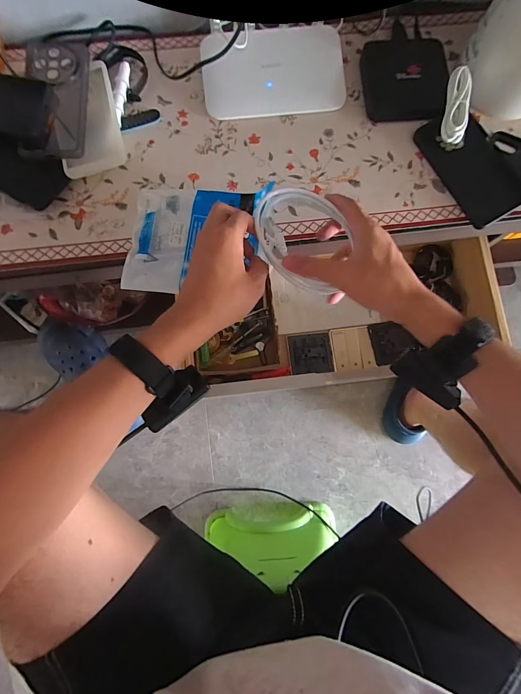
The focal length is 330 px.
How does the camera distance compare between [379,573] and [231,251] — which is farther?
[379,573]

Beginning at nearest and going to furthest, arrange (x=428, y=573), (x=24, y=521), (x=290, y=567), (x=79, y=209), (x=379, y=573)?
(x=24, y=521), (x=428, y=573), (x=379, y=573), (x=79, y=209), (x=290, y=567)

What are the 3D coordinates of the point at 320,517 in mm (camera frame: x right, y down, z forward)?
(136, 385, 738)

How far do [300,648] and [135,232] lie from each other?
0.474 metres

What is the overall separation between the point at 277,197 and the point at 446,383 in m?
0.266

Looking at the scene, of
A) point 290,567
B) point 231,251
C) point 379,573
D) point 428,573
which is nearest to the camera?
point 231,251

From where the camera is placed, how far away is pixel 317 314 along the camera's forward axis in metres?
0.667

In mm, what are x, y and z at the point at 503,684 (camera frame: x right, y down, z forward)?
(221, 308, 298)

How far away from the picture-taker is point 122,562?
0.320m

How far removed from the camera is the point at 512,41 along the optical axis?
39.4 centimetres

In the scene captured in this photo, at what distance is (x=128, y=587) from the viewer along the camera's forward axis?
1.072ft

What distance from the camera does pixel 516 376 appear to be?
0.274m

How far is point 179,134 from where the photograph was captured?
18.16 inches

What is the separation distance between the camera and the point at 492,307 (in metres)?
0.577

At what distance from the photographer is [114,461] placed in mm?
786

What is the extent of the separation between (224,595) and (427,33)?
82.3 cm

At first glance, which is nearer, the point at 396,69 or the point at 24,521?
the point at 24,521

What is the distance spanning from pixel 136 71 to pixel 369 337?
0.572 meters

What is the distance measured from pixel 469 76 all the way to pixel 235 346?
525 mm

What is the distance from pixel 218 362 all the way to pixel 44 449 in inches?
16.29

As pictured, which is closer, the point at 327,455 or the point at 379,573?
the point at 379,573

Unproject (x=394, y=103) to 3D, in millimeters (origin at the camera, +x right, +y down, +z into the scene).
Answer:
(189, -343, 462)

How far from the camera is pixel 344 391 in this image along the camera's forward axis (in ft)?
2.691
